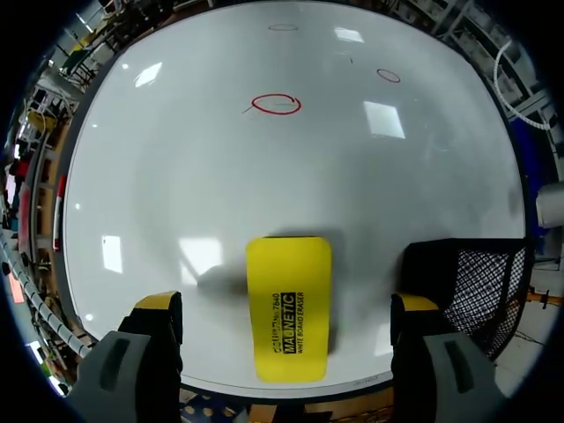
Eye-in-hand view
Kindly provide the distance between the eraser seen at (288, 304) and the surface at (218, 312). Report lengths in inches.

2.6

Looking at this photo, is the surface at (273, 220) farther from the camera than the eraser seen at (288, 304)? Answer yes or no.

yes

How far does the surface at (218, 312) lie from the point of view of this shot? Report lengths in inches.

4.9

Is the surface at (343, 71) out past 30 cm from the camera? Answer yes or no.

no

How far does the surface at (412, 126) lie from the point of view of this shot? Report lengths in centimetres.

13.8

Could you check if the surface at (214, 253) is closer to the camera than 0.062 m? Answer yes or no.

no

